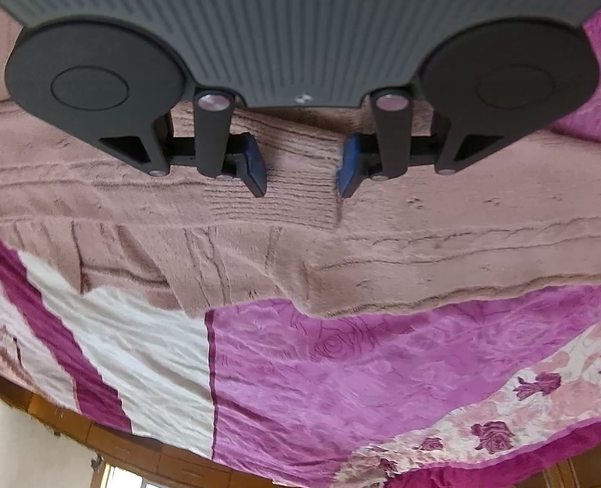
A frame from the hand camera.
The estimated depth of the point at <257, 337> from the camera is 0.312 metres.
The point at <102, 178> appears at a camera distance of 0.184 metres.
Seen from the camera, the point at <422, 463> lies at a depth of 0.731 metres.
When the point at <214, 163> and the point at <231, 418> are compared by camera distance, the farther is the point at <231, 418>.
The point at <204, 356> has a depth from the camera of 0.381 metres.
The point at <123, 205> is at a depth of 0.200 metres.
